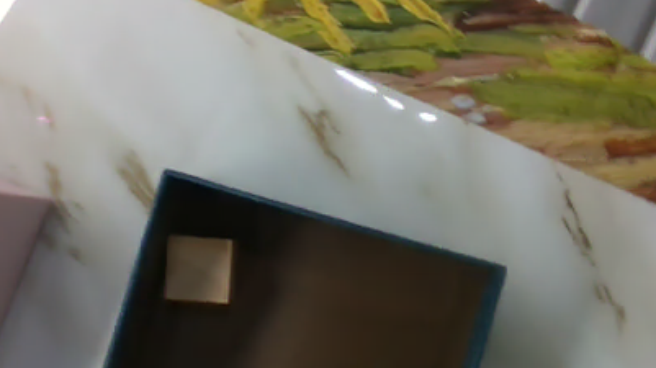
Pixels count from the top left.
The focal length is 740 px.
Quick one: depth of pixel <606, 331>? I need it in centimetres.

It's roughly 37.5 centimetres from the lens.

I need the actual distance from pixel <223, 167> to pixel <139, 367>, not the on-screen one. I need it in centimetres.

Around 10.9 centimetres, point to point.

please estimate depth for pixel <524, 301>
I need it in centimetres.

It's roughly 37.4 centimetres from the lens.

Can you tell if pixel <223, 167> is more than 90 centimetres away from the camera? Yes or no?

No

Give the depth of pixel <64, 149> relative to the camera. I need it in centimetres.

Roughly 37.1 centimetres from the viewpoint.

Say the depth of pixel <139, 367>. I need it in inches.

14.3 inches or so.

